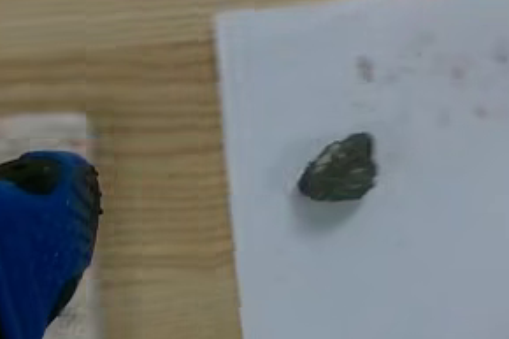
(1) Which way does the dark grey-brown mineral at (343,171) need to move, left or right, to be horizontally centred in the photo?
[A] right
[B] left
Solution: B
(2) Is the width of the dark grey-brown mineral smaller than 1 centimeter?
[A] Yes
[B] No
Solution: B
